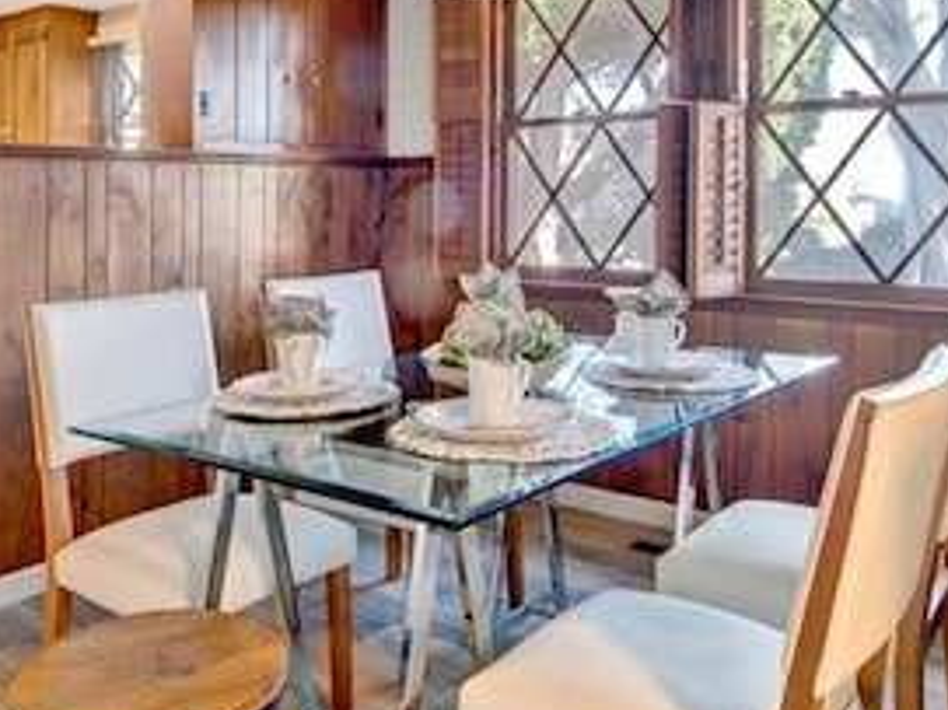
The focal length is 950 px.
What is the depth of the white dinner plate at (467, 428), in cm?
181.1
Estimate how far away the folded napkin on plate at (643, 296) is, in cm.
237.1
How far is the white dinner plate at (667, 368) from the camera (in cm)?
231.7
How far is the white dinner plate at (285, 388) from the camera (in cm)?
209.0
